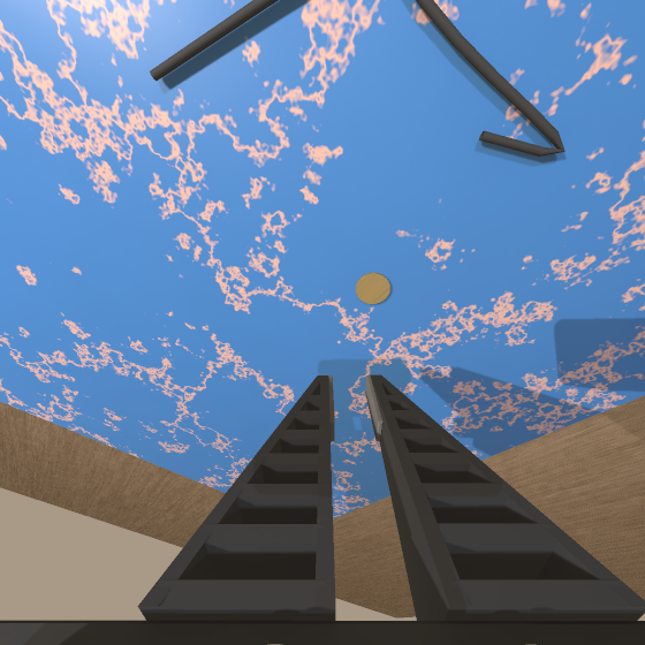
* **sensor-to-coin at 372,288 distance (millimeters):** 152
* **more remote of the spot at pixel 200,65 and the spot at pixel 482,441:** spot at pixel 482,441
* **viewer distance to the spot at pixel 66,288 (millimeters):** 179
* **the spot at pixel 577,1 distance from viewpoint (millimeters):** 87
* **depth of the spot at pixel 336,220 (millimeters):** 134
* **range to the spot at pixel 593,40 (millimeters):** 91
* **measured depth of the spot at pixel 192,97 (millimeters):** 112
